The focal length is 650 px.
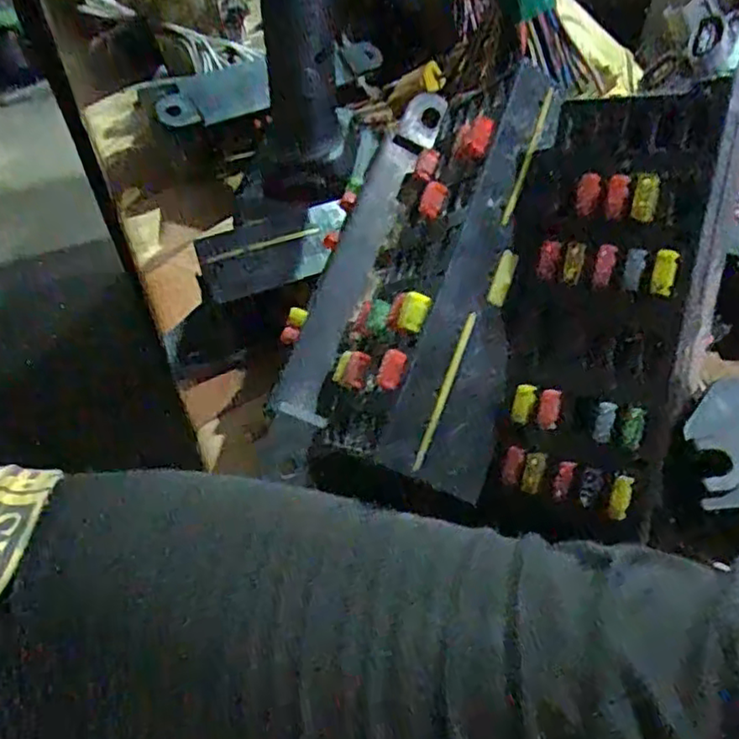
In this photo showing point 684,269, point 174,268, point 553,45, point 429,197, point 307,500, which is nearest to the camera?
point 684,269

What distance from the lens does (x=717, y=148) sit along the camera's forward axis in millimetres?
167

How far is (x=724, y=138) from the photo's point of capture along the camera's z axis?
6.58 inches

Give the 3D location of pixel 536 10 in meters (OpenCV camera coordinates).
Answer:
(0.078, -0.168, 0.302)

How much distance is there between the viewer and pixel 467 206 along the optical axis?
0.201 m

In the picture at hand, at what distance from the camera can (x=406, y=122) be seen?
244mm

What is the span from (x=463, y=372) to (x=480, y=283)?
2.7 cm

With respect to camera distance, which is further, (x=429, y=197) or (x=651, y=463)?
(x=429, y=197)

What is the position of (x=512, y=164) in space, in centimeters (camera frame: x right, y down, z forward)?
(4.4, -6.3, 20.0)

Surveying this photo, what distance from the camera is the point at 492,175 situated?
0.198 m

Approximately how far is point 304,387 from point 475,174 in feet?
0.295

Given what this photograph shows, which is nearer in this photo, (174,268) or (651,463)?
(651,463)

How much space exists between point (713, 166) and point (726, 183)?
0.043 feet

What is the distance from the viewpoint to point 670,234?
169mm

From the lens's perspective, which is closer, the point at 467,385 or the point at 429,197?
the point at 467,385

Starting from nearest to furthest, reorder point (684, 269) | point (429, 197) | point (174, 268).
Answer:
point (684, 269), point (429, 197), point (174, 268)

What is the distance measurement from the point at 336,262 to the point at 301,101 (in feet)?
0.593

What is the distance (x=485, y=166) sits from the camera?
0.198 m

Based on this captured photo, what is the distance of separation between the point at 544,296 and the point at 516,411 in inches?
1.37

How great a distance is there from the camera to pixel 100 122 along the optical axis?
50.9cm

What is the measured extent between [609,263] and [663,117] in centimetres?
4.0

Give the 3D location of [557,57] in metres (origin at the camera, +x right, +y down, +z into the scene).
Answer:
(0.093, -0.155, 0.321)

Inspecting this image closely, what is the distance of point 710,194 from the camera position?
0.167 m
